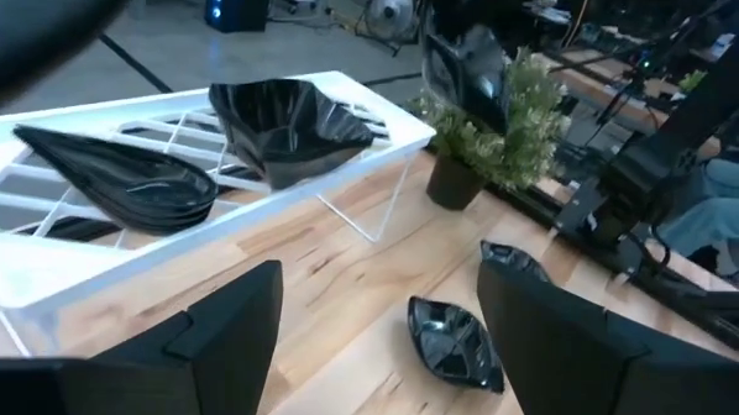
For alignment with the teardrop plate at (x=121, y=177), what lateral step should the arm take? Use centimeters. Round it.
13 cm to the left, roughly.
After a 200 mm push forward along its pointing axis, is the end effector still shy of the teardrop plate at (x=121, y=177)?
No.
